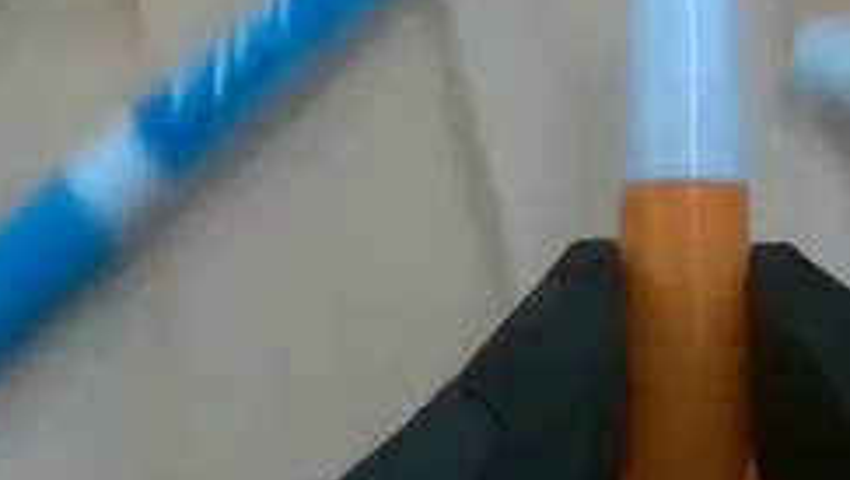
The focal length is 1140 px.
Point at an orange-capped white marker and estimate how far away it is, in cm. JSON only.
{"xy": [690, 464], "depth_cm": 9.4}
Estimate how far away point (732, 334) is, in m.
0.10
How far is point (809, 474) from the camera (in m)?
0.08
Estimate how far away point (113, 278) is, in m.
0.15
